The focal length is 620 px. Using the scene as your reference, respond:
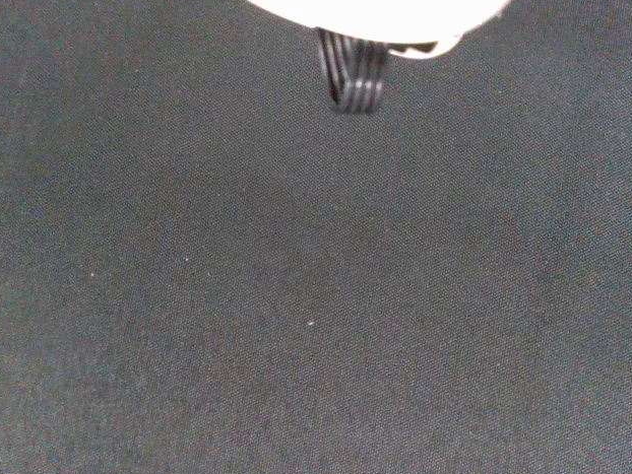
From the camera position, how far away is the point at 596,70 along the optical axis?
20.0 centimetres

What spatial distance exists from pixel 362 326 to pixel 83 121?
111 millimetres

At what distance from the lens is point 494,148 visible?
0.20 m

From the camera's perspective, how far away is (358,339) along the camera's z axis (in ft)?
0.64

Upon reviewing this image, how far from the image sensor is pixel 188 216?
0.20 meters

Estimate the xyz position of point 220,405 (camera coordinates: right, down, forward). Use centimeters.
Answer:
(-2.9, 5.2, 19.3)

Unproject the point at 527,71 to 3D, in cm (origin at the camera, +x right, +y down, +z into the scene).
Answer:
(6.8, -5.3, 20.0)

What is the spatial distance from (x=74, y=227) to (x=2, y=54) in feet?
0.20

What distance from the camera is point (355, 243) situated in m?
0.20

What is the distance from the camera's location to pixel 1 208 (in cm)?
20.0

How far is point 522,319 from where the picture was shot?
19.4 centimetres

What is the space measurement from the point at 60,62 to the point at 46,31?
11 mm

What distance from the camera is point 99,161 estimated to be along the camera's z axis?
20.1 cm

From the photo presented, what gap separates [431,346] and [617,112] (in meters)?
0.10

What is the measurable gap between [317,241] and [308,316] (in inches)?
0.94

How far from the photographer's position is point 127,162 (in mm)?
201

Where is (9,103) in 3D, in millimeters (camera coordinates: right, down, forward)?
(-99, -43, 203)

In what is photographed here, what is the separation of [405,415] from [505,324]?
4.2 cm
